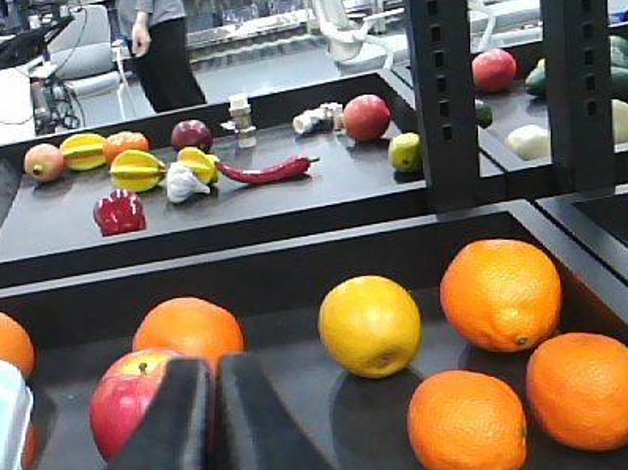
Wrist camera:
If two balls were rolled at equal speed straight from the camera, one to the dark red apple at (x=190, y=131) and one to the yellow round fruit at (x=370, y=314), which object would be hit later, the yellow round fruit at (x=370, y=314) or the dark red apple at (x=190, y=131)?
[A] the yellow round fruit [B] the dark red apple
Answer:
B
If the camera had to dodge the dark red apple at (x=190, y=131), which way should it dodge, right or left?
[A] right [B] left
Answer:
A
Going straight to the dark red apple at (x=190, y=131) from the yellow round fruit at (x=370, y=314), does the wrist move toward the image's right or left side?
[A] right [B] left
Answer:
B
If a plate must go to the right of both the yellow round fruit at (x=370, y=314) and the plain maroon apple at (x=127, y=385) in the image, which one must it go beside, the plain maroon apple at (x=127, y=385) or the yellow round fruit at (x=370, y=314)?
[A] the yellow round fruit [B] the plain maroon apple
Answer:
A
If the camera moved only as far as the dark red apple at (x=190, y=131) is away, would it still fall short of the yellow round fruit at (x=370, y=314)?
[A] no [B] yes
Answer:
A
If the items were numbered upward starting from the bottom of the picture, which of the yellow round fruit at (x=370, y=314) or the dark red apple at (x=190, y=131) gets the larger number?
[A] the yellow round fruit [B] the dark red apple
Answer:
B
